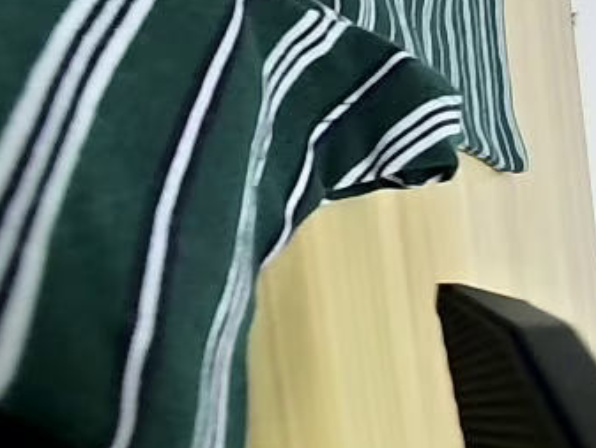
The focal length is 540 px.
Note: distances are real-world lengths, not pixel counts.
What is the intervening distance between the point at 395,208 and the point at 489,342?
121 millimetres

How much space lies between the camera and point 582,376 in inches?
2.49

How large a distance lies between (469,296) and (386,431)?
4.31 inches

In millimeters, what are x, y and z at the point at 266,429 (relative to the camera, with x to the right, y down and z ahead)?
(-8, 51, 131)

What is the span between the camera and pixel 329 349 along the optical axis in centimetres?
15.5

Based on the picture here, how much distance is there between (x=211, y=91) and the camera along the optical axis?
3.63 inches

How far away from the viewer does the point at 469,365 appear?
8.3cm

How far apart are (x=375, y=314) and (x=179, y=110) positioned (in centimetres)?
11.4

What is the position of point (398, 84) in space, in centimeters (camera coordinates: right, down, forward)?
(3.0, -4.1, 15.9)

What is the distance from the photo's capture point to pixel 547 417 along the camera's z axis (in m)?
0.059

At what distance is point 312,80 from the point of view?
5.62 inches

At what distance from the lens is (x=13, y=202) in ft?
0.232

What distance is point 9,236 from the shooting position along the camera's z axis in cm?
7.0

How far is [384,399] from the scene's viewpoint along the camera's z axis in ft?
0.585

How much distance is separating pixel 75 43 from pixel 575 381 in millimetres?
79

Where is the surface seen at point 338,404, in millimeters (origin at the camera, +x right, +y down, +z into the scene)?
(12, 54, 157)

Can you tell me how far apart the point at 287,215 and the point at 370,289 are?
5.2cm

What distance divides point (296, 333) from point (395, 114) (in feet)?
0.229
